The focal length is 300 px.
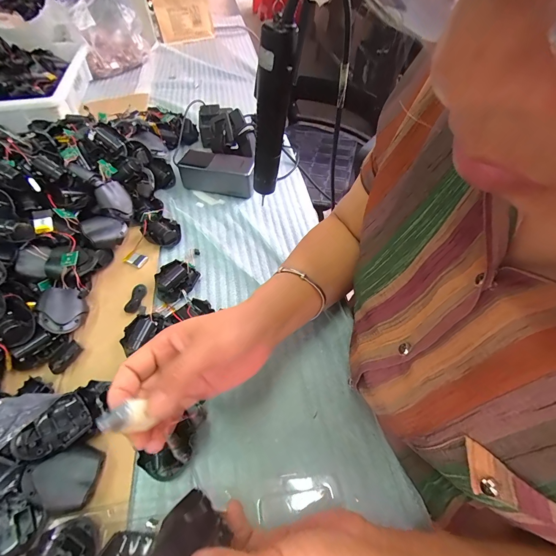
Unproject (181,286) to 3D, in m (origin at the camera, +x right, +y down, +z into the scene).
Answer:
(-0.130, 0.012, 0.409)

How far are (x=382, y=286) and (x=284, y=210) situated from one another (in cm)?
29.2

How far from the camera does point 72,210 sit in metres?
0.442

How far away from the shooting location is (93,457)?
28.7cm

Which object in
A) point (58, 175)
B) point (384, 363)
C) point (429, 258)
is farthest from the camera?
point (58, 175)

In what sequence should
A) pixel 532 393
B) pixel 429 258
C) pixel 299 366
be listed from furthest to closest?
pixel 299 366 > pixel 429 258 > pixel 532 393

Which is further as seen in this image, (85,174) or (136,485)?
(85,174)

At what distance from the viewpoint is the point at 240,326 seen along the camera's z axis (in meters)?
0.259

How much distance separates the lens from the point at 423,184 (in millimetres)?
227

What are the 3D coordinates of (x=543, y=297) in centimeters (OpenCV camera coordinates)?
(13.9, 1.0, 15.7)

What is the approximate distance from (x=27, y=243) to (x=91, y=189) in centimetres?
11.5

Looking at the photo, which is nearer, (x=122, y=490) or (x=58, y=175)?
(x=122, y=490)

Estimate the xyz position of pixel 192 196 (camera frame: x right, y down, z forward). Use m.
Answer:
(-0.152, -0.144, 0.536)

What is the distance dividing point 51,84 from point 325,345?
86.6 centimetres

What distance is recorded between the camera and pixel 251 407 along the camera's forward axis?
33.1cm

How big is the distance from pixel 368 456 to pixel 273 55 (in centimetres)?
41.1

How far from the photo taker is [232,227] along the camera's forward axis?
19.31 inches

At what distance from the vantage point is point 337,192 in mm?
1029

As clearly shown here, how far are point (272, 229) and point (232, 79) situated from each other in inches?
22.76

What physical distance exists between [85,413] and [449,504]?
359 millimetres

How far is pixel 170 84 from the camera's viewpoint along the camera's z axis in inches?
31.55

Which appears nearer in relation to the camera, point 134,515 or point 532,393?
point 532,393

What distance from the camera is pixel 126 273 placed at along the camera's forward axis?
434mm
